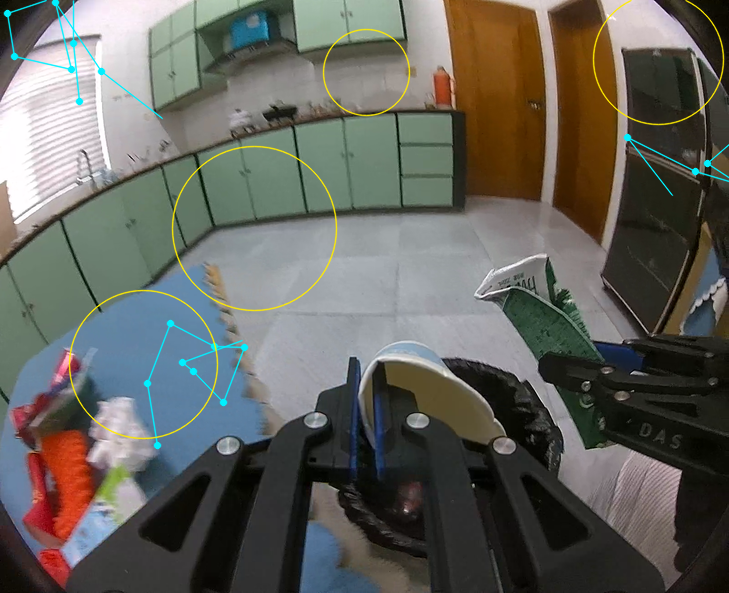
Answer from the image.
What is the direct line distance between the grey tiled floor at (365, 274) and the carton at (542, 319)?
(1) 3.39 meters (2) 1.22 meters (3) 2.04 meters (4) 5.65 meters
(2) 1.22 meters
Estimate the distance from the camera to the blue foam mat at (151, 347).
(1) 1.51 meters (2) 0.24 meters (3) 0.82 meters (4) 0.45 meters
(2) 0.24 meters
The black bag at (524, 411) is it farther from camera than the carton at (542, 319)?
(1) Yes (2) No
(1) Yes
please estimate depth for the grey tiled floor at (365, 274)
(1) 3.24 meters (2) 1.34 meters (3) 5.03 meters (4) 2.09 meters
(2) 1.34 meters
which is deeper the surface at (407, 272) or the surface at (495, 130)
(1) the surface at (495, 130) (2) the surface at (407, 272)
(1) the surface at (495, 130)
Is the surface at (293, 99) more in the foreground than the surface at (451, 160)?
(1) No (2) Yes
(1) No
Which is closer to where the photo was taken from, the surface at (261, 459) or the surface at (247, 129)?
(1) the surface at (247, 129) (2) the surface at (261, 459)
(2) the surface at (261, 459)
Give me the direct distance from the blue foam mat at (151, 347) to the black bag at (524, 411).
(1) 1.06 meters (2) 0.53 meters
(2) 0.53 meters
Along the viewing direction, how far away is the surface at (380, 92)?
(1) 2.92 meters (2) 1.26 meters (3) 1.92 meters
(3) 1.92 meters
